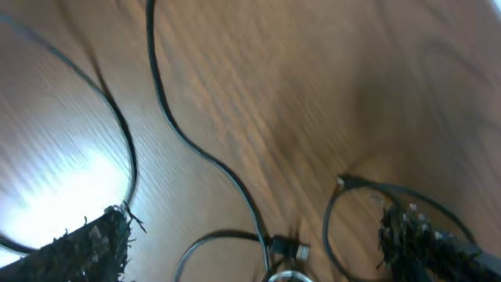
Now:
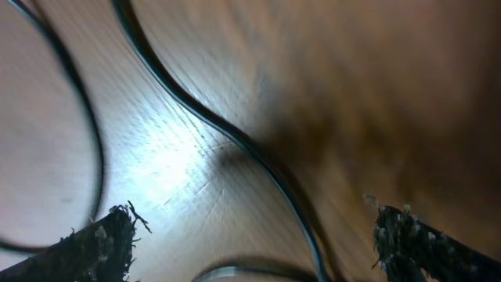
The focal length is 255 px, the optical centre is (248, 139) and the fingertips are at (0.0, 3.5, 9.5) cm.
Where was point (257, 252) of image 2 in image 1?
[230, 226]
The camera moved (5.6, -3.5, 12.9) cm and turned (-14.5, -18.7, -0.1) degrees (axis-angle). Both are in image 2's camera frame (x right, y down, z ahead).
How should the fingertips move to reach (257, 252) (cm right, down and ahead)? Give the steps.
Match in image 1: (230, 226)
Lens distortion: small
With the camera's turn undone = (230, 226) rotated by (14.5, 18.7, 0.1) degrees = (314, 159)
Shift in y = 159 − 252 = -93 px
Pixels from centre = 159 − 139 = 20 px
Depth = (focal length × move down − pixels from centre × move ahead) ÷ shift = (255 × (-3.5) − 20 × 12.9) ÷ (-93) = (-892.5 − 258) ÷ (-93) = -1150.5 ÷ (-93) = 12.4 cm
Right of the camera = (x − centre x) × depth ÷ focal length = (257 − 248) × 12.4 ÷ 255 = 0.4 cm
Down from the camera = (y − centre y) × depth ÷ focal length = (252 − 139) × 12.4 ÷ 255 = 5.5 cm
Offset = (right, down, depth) − fingertips = (0.4, 5.5, 12.4) − (0.0, 3.5, 9.5) = (0.4, 2.0, 2.9) cm
Would the fingertips close on that exact spot? no
